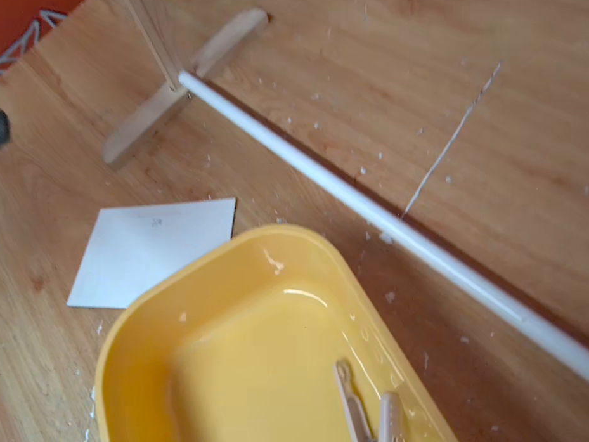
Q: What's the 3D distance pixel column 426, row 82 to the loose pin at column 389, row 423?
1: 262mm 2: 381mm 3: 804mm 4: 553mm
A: 1
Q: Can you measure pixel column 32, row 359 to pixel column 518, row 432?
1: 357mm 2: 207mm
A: 1
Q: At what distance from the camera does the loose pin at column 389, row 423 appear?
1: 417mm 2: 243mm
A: 2
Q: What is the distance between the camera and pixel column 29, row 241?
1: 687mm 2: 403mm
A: 2
